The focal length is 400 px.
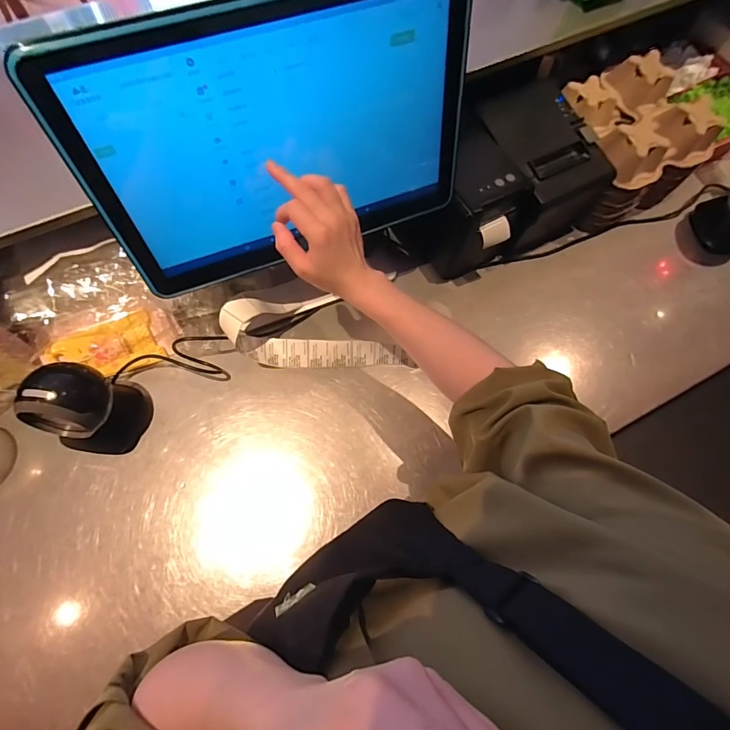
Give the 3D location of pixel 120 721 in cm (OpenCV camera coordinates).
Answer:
(-15.1, 22.0, 23.9)

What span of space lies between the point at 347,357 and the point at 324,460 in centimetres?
14.9

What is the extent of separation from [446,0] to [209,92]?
0.227 meters

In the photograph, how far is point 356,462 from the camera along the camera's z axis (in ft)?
1.772

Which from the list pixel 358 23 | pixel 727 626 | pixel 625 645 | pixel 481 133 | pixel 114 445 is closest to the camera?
pixel 727 626

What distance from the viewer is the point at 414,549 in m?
0.302

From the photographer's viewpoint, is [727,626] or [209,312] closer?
[727,626]

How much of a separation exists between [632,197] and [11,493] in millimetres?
990

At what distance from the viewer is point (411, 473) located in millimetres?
529

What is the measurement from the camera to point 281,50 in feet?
1.131

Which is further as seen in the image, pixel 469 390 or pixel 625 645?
pixel 469 390

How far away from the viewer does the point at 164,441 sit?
1.757ft

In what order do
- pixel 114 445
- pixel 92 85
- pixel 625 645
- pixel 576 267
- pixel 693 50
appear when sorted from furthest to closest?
pixel 693 50, pixel 576 267, pixel 114 445, pixel 92 85, pixel 625 645

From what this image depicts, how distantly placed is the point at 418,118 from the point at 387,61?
6.5cm

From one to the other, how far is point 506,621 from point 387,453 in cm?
33.3

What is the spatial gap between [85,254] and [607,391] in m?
0.734

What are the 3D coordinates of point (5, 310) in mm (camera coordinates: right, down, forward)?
(-435, -65, 469)

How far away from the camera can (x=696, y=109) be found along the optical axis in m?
0.593

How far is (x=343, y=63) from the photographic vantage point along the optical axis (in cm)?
37.4

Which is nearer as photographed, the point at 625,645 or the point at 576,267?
the point at 625,645

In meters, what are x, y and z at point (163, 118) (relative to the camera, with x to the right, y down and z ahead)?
(-0.175, -0.213, 0.342)

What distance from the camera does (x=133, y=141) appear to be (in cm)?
34.5

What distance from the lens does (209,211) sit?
0.414 m
